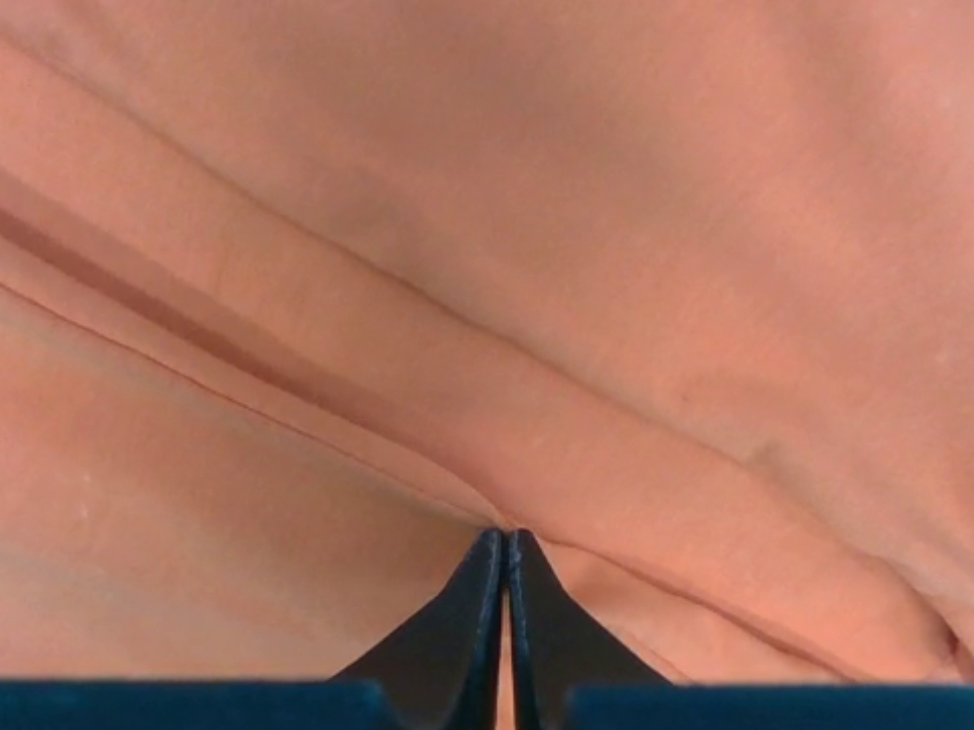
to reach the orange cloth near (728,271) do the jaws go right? yep
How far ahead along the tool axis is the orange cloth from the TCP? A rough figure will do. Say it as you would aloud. thirty-five millimetres
